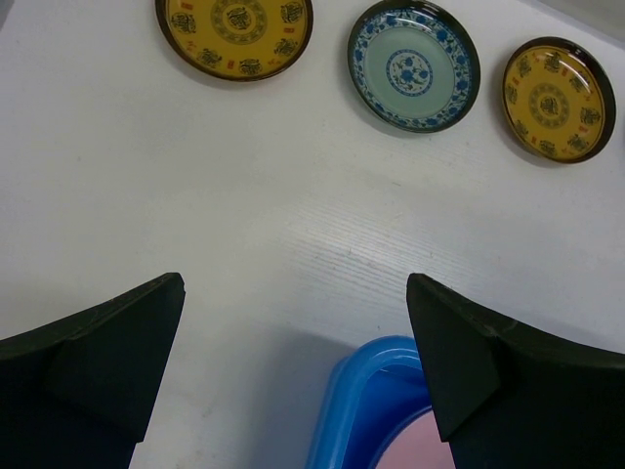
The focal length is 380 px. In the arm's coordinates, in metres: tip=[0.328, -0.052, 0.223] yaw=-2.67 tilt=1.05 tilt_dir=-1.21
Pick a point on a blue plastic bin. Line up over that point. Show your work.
Blue plastic bin: at (376, 393)
Going straight down, the gripper lands at: (263, 291)
Error right in the image ≈ 0.109 m
Error up in the image ≈ -0.097 m
Image right, in the arm's axes = (cos(yaw), sin(yaw)) = (cos(-2.67), sin(-2.67)) = (-0.891, -0.454)
Image up, in the arm's axes = (-sin(yaw), cos(yaw)) = (0.454, -0.891)
Move = error right * image right + error up * image up = 0.109 * (-0.891, -0.454) + (-0.097) * (0.454, -0.891) = (-0.141, 0.037) m
Goal = tip + move = (0.328, -0.052) + (-0.141, 0.037) = (0.187, -0.015) m
Distance to move = sqrt((-0.141)^2 + 0.037^2) = 0.146 m
Lined up already (within 0.02 m)? 0.146 >= 0.02, so no
